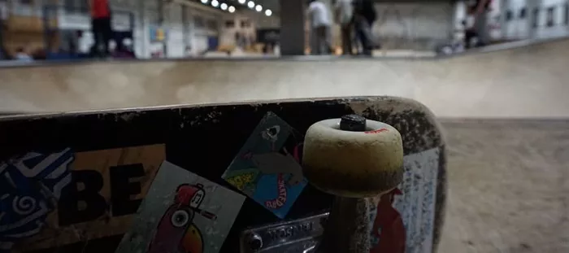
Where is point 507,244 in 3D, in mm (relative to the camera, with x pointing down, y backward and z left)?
(490, -1594, -927)

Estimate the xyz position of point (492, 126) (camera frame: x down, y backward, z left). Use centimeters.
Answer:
(0, -324, -176)

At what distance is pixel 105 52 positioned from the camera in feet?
24.8

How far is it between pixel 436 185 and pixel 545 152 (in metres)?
1.86

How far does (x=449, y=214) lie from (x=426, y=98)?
2.47m

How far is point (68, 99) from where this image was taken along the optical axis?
4328 millimetres

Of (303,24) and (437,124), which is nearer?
(437,124)

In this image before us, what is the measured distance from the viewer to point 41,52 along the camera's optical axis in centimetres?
1128

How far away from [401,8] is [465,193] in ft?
73.7

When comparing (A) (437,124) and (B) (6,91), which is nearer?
(A) (437,124)

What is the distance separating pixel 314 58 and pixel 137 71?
2442 mm

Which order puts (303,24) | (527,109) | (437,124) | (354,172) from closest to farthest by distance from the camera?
(354,172) < (437,124) < (527,109) < (303,24)

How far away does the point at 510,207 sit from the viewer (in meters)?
1.86

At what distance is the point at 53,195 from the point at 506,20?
56.9 ft

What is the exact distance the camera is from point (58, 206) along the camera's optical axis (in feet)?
2.52

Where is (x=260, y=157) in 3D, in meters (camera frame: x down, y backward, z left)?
(0.07, -0.91, 0.06)

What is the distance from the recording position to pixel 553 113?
358 cm

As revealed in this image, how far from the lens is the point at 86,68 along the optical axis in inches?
198

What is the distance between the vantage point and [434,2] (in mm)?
22625

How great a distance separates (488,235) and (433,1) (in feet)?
77.6

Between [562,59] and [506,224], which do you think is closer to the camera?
[506,224]

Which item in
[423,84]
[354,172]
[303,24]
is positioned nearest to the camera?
[354,172]

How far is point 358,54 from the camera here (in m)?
8.05
